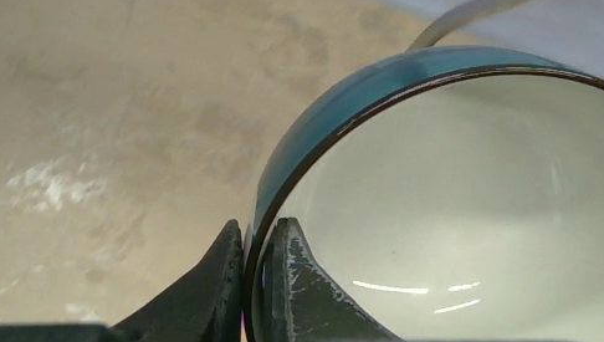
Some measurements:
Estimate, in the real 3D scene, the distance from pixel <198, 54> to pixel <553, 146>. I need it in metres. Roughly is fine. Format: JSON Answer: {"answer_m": 0.46}
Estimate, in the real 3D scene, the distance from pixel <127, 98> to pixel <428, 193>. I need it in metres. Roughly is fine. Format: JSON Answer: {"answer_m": 0.41}
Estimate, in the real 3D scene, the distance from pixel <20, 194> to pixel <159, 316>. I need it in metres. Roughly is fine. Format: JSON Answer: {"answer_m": 0.42}
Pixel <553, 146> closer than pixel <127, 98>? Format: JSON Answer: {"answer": true}
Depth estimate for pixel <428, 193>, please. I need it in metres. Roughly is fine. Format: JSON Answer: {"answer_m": 0.17}
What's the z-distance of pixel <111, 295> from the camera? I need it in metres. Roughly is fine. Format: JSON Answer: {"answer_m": 0.44}
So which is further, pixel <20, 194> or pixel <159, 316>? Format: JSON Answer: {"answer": "pixel <20, 194>"}
